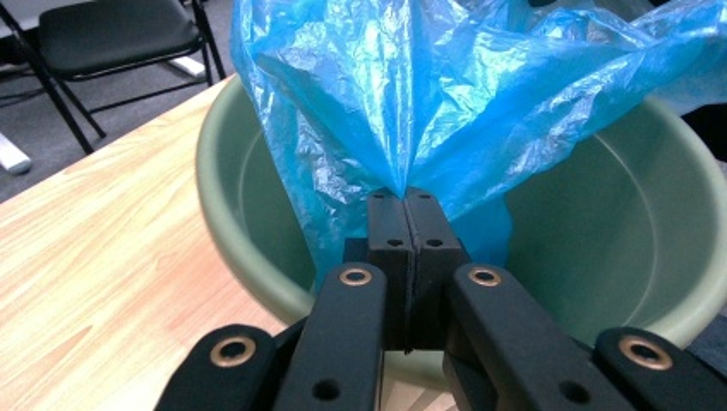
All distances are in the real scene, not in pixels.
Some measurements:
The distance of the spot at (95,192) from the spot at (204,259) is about 16 centimetres.
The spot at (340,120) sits 12 centimetres from the camera.
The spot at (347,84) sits 12 centimetres from the camera.
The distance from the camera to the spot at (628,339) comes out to 6 centimetres.
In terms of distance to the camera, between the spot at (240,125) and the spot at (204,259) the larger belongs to the spot at (204,259).
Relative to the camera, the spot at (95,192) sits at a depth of 39 centimetres.
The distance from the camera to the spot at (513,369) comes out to 5 centimetres.
